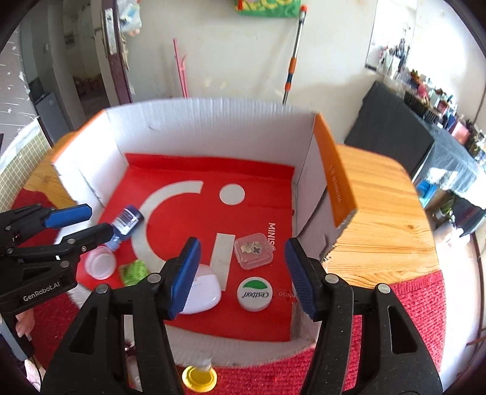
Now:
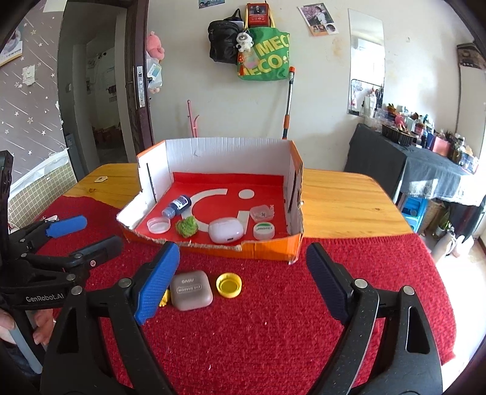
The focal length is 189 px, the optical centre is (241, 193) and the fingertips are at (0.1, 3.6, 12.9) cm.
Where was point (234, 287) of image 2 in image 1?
[207, 377]
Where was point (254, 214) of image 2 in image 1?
[241, 249]
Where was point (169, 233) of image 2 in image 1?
[112, 279]
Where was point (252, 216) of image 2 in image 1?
[237, 255]
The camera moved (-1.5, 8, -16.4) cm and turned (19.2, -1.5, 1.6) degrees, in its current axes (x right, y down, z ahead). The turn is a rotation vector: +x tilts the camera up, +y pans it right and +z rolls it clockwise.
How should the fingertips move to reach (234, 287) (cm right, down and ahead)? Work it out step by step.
Match in image 1: (207, 377)
Lens distortion: too large to triangulate
Depth by eye: about 21.0 cm
Right of the camera: about -0.9 cm
Down from the camera: about 11.4 cm
Offset = (right, down, depth) - fingertips = (-0.9, 11.4, 21.0) - (0.1, 3.6, 12.9) = (-1.0, 7.8, 8.1) cm
Between the fingers? no
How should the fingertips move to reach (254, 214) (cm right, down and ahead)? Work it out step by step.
Match in image 1: (241, 249)
Lens distortion: small
Corrected for the turn = (241, 249) rotated by (-19.2, 1.5, -1.6) degrees = (249, 329)
Disparity in y = 329 - 214 = 115 px
Pixels from centre = 329 - 193 = 136 px
Depth = (focal length * move down - pixels from centre * move ahead) / disparity = (189 * 8 - 136 * (-16.4)) / 115 = (1512 - (-2230.4)) / 115 = 3742.4 / 115 = 32.5 cm
Right of the camera = (x - centre x) * depth / focal length = (254 - 241) * 32.5 / 189 = 2.2 cm
Down from the camera = (y - centre y) * depth / focal length = (214 - 193) * 32.5 / 189 = 3.6 cm
Offset = (right, down, depth) - fingertips = (2.2, 3.6, 32.5) - (0.1, 3.6, 12.9) = (2.1, 0.0, 19.6) cm
Between the fingers? no
